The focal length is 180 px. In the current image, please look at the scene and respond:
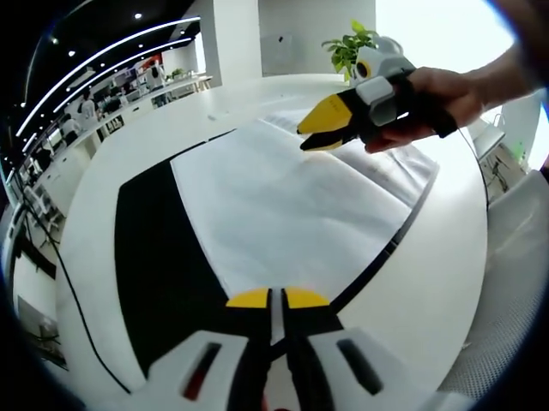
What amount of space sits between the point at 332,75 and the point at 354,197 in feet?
4.49

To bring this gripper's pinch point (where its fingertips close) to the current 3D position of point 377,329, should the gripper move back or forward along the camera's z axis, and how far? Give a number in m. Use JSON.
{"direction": "back", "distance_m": 0.021}

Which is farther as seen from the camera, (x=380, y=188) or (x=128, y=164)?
(x=128, y=164)

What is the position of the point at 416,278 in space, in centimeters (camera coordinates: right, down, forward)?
(12.4, 6.5, 11.5)

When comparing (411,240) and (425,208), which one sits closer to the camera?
(411,240)

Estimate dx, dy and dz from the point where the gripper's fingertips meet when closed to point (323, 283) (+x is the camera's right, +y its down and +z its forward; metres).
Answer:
(0.032, 0.000, 0.007)

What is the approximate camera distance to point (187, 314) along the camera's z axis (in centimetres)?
10.9

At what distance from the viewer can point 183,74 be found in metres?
3.06

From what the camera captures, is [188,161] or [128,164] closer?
[188,161]

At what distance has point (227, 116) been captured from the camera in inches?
15.15

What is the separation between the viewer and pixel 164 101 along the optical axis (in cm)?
296.1

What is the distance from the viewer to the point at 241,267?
0.446 feet

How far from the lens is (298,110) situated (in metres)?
0.36

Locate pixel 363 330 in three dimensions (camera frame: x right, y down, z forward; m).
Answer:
(0.062, 0.090, 0.096)

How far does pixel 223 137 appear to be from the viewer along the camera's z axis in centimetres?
29.5

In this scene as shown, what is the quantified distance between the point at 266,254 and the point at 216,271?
0.04 meters

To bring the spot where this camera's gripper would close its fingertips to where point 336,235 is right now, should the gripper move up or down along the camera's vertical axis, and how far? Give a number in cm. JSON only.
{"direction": "up", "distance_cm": 3.3}

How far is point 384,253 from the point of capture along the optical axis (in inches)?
5.37

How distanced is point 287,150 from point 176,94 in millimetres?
4197

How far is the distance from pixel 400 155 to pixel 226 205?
260 mm

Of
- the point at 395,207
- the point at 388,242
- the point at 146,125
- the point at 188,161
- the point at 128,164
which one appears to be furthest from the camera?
the point at 146,125

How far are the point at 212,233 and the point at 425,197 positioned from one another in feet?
0.85

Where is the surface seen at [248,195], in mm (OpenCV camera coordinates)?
(-30, -11, 190)

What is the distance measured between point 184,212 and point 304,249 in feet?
0.43

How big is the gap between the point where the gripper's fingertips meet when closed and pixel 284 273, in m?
0.02

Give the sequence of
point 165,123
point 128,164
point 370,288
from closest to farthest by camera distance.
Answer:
point 370,288 < point 128,164 < point 165,123

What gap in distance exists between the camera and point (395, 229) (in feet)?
0.48
